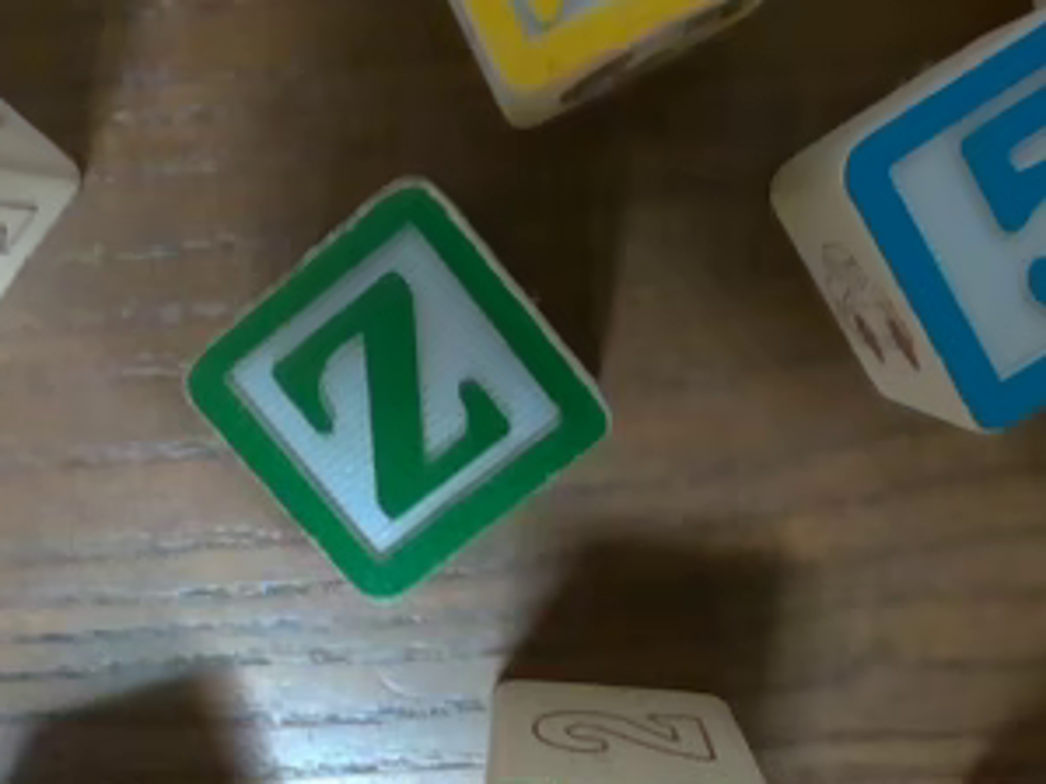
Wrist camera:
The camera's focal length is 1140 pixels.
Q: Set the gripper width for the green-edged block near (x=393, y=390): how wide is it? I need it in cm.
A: about 3.0 cm
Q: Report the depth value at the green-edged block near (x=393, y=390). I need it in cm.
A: about 10.5 cm
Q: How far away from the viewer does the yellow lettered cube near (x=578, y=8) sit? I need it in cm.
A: about 9.6 cm
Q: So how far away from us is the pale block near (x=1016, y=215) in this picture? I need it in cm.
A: about 10.0 cm
